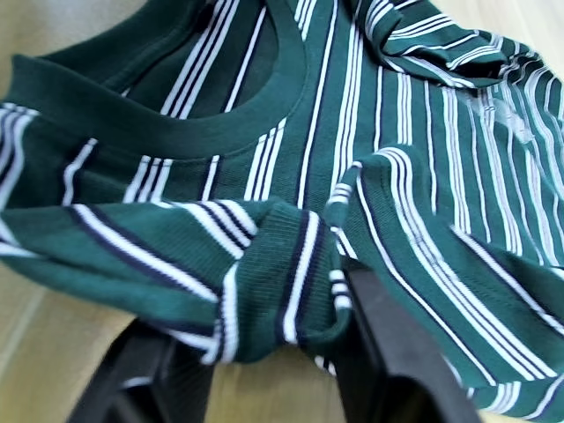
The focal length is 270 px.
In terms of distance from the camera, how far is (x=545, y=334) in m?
0.12

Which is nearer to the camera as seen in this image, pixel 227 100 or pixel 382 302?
pixel 382 302

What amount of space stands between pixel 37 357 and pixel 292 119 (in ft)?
0.43

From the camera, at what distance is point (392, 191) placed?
0.13 metres

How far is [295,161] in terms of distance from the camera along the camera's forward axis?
12.3 centimetres

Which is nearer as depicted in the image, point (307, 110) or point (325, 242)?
point (325, 242)

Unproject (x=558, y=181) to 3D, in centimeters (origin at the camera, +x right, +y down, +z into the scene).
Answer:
(20.7, -3.4, 19.7)

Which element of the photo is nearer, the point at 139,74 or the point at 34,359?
the point at 34,359

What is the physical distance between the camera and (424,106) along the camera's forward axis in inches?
7.04

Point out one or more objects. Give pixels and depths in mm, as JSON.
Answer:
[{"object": "T-shirt", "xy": [272, 256], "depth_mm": 67}]

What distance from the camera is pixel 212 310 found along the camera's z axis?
0.199ft

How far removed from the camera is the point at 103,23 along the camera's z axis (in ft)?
0.38

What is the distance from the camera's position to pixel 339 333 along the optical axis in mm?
62

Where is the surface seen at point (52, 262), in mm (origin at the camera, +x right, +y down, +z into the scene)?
(-54, 8, 63)

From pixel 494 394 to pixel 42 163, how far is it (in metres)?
0.19

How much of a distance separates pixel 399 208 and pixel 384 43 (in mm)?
125

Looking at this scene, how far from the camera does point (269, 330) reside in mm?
63

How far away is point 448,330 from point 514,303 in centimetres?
3.6
